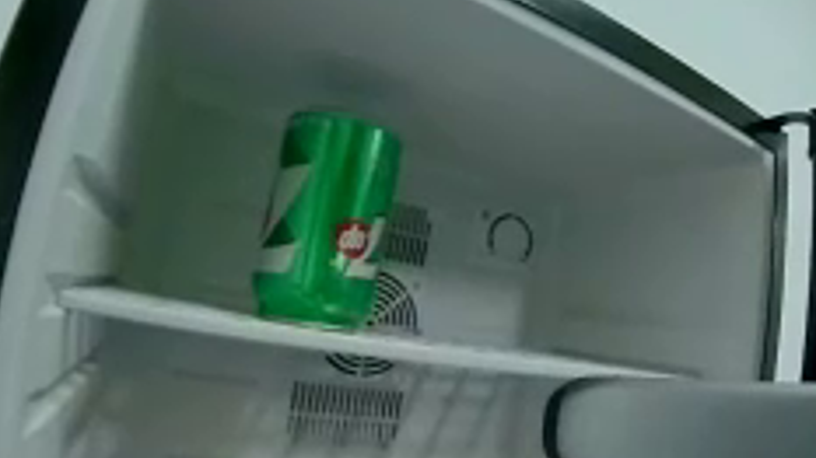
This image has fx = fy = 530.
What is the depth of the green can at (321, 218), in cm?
26.7
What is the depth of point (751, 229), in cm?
32.7
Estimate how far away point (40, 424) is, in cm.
15.0
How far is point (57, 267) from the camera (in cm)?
15.3
